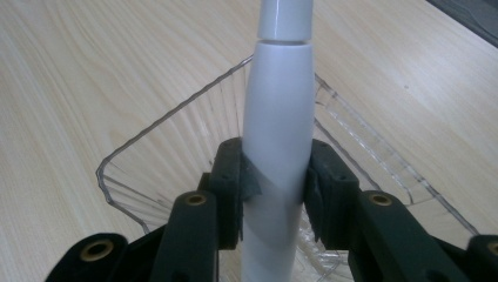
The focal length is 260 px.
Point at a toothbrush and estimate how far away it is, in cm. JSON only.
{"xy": [278, 114], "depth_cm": 8.0}
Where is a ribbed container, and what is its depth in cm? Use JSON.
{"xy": [153, 169], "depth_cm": 20.4}
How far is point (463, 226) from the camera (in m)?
0.19
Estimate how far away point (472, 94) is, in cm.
23.9
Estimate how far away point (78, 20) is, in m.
0.27
